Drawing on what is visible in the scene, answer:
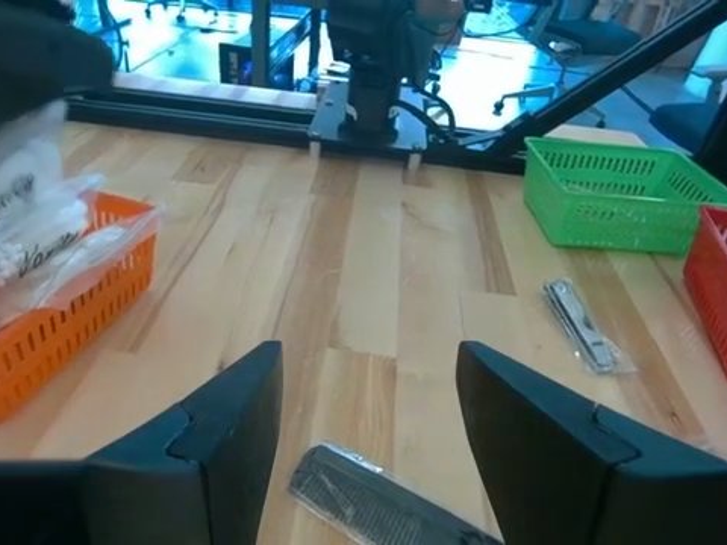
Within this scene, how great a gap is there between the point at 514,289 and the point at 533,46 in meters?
3.557

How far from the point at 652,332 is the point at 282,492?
0.923ft

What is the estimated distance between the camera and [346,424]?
26.6 cm

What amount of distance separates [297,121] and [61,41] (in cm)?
41.9

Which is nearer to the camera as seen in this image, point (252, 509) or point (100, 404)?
point (252, 509)

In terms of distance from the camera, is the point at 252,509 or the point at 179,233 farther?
the point at 179,233

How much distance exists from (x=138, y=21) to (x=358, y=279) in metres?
4.064

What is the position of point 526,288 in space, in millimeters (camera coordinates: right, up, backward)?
(124, -12, -384)

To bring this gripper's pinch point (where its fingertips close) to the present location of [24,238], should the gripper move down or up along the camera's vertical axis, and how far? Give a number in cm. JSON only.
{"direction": "up", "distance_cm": 3.9}

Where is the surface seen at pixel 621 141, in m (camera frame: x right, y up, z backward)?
(0.340, 0.173, -0.668)

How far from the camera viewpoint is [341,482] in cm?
23.7

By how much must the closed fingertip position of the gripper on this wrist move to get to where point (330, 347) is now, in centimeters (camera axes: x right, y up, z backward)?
(-2.4, -2.7, -20.1)

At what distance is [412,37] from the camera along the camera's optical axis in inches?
18.70

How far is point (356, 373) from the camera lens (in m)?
0.296

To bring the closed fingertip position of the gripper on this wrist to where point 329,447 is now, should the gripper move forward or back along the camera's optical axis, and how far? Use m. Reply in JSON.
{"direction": "forward", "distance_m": 0.142}

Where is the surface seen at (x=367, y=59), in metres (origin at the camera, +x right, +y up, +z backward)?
(0.003, 0.211, -0.487)

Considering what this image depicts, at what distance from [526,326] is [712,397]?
115 mm

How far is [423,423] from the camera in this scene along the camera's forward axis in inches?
10.72

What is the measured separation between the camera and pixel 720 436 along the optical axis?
0.950ft

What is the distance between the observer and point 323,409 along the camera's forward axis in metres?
0.272

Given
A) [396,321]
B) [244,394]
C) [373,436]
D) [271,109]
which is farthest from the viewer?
[271,109]

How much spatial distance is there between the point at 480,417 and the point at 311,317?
9.66 inches

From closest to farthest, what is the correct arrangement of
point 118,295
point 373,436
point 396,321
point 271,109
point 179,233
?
point 373,436 → point 118,295 → point 396,321 → point 179,233 → point 271,109

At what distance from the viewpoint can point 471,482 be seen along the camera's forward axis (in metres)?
0.247

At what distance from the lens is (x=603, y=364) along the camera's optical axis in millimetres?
322

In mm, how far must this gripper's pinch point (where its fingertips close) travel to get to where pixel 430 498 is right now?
159

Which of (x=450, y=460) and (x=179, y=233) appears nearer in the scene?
(x=450, y=460)
